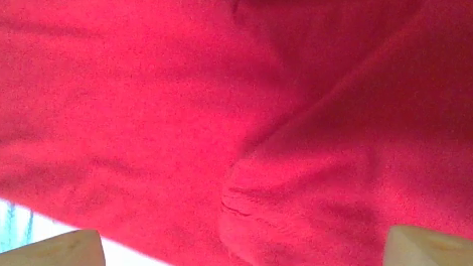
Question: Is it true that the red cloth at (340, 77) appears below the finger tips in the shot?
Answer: no

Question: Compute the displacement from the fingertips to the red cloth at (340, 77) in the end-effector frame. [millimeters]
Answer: right: 40 mm, up: 12 mm and forward: 76 mm

